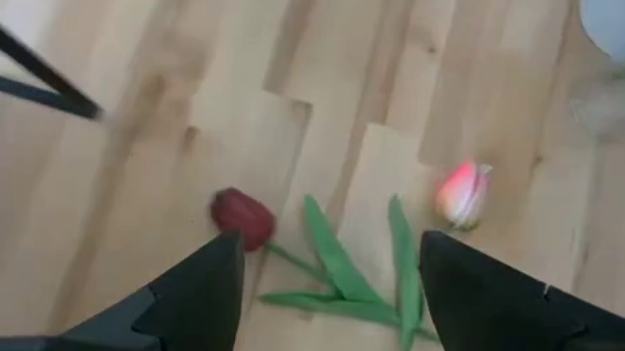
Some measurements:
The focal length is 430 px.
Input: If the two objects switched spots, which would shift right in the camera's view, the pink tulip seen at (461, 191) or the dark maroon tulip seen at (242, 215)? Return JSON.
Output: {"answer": "the dark maroon tulip"}
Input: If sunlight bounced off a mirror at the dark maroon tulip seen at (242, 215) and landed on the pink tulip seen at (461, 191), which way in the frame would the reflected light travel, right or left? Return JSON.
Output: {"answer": "right"}
